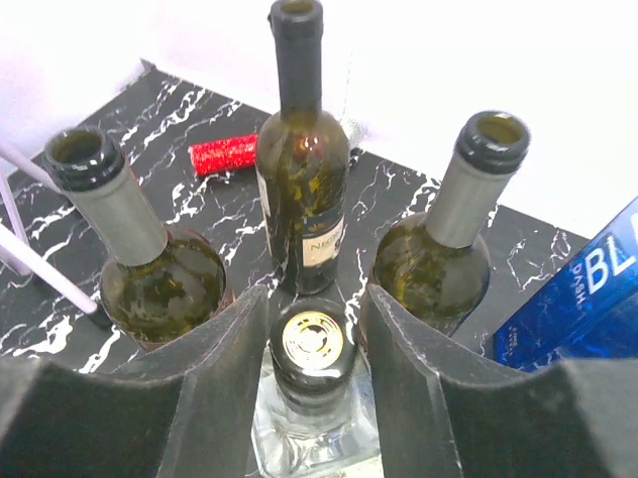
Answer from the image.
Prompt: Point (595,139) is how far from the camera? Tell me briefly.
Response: The camera is 41.6 cm from point (595,139).

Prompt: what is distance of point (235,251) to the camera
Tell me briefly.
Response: 47.1 cm, roughly.

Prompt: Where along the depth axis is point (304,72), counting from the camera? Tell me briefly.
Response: 24.0 cm.

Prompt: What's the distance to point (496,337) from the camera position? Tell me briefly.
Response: Somewhere near 40.8 cm.

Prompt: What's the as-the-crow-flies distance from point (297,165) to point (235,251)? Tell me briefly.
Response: I'd say 21.3 cm.

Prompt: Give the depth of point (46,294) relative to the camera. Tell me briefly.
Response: Roughly 43.5 cm from the viewpoint.

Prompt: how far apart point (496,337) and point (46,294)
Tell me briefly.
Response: Just about 48.9 cm.

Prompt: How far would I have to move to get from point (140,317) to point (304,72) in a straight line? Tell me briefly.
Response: About 17.2 cm.

